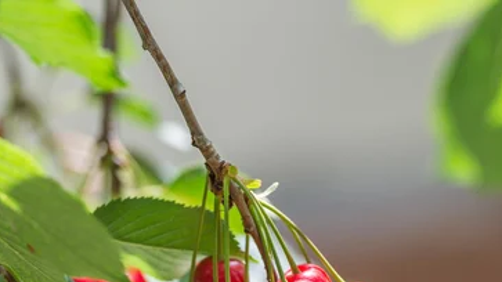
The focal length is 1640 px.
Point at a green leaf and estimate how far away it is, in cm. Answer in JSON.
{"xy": [159, 232], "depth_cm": 55.3}
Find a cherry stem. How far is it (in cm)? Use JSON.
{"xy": [198, 241], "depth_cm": 54.9}
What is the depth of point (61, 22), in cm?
46.1
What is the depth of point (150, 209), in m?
0.55
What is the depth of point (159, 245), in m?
0.56
